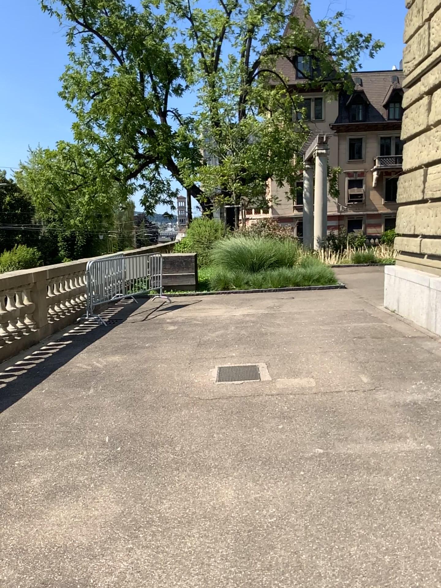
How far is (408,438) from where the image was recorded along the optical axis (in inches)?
131

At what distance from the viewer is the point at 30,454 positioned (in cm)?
342

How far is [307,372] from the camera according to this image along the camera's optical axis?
495 centimetres

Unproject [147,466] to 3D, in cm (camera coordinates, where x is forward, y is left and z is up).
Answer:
(321, 48, -118)

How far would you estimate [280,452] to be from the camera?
328cm

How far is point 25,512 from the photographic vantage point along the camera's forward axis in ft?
9.00

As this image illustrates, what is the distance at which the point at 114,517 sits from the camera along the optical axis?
2.65 m

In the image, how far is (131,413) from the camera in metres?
4.23

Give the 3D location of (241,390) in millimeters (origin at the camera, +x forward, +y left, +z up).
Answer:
(4641, -206, -981)

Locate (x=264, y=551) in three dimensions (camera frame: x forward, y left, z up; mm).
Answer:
(2273, -208, -1231)

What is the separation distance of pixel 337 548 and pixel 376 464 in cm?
89

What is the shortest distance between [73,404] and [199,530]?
235 centimetres

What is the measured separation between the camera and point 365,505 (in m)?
2.61

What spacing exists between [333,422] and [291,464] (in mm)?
727

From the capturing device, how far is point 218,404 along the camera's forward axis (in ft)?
14.1
